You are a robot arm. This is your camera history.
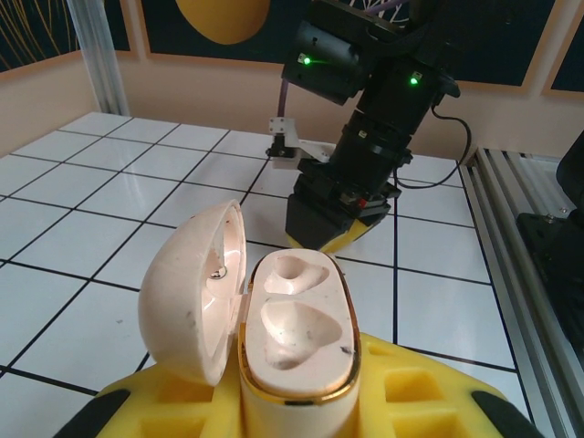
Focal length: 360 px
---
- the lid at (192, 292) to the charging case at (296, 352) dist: 2 cm
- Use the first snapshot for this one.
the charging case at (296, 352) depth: 7 cm
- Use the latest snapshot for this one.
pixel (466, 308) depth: 35 cm
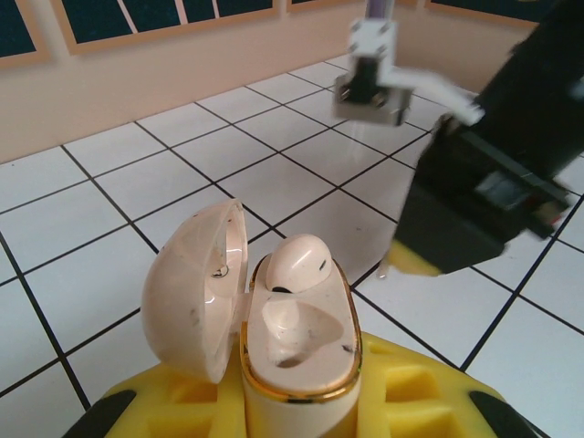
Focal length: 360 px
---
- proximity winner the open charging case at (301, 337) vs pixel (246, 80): the open charging case at (301, 337)
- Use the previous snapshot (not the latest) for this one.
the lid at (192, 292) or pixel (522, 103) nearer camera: the lid at (192, 292)
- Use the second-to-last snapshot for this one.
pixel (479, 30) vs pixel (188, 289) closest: pixel (188, 289)
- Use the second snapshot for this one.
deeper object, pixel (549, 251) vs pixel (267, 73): pixel (267, 73)
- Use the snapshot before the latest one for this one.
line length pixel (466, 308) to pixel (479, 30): 24 cm
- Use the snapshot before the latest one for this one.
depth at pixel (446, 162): 59 cm
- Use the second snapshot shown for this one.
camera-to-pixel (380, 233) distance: 36 cm
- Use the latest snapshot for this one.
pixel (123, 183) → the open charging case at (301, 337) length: 39 cm
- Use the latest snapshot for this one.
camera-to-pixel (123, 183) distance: 41 cm
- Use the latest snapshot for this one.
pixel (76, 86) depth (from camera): 44 cm
